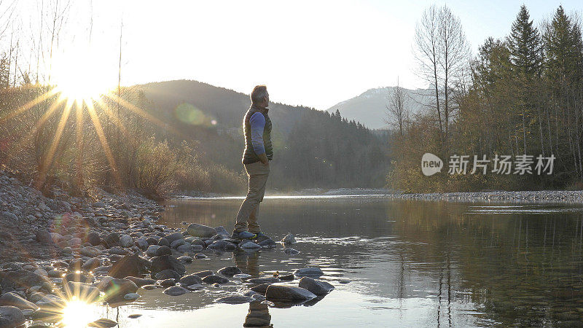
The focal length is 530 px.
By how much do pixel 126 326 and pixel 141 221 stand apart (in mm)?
8174

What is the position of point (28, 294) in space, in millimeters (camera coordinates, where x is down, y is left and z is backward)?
(960, 1928, -3904)

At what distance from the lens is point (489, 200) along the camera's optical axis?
25609mm

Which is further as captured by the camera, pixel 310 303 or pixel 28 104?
pixel 28 104

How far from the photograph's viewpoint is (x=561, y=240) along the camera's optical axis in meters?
7.35

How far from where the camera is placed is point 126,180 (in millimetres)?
19031

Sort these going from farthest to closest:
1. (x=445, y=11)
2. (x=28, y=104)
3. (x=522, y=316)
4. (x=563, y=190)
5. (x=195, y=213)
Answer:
(x=445, y=11) > (x=563, y=190) > (x=195, y=213) > (x=28, y=104) > (x=522, y=316)

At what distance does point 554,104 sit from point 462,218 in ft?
86.8

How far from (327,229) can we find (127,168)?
1081cm

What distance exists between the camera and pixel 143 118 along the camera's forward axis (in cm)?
1841

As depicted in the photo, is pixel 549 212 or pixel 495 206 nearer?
pixel 549 212

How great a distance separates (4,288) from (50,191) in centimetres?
679

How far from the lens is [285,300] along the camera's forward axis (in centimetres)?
373

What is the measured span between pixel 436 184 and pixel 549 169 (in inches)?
269

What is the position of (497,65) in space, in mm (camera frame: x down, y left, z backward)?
(-7890, -16449, -42500)

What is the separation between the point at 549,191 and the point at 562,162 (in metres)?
4.55

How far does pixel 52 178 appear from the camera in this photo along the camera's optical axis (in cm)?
1073

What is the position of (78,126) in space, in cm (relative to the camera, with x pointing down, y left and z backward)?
(-80, 453, -1130)

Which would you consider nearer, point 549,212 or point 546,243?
point 546,243

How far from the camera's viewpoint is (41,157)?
10453 mm

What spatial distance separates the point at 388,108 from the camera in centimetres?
4512

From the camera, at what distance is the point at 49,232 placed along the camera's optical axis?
7.11m

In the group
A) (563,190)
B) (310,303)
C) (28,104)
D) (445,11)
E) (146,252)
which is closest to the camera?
(310,303)
